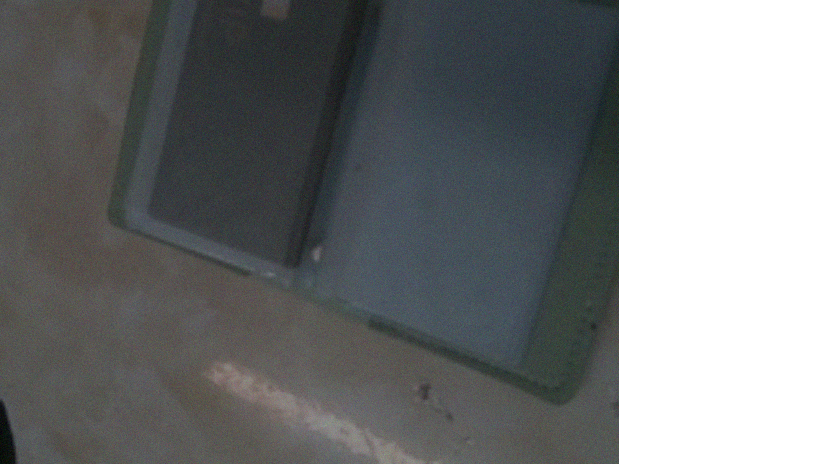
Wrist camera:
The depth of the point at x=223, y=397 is 233mm.
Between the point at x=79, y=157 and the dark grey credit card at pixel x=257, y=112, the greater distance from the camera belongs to the point at x=79, y=157.
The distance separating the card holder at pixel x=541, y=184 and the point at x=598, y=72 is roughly 32mm.
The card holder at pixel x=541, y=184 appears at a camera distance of 181mm.
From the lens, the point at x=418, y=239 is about 195mm away.
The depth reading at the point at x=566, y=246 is 178mm.
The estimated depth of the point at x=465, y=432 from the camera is 197mm.
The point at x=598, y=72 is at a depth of 172mm.
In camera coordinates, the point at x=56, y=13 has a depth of 255mm.
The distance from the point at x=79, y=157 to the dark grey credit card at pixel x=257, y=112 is 81mm.
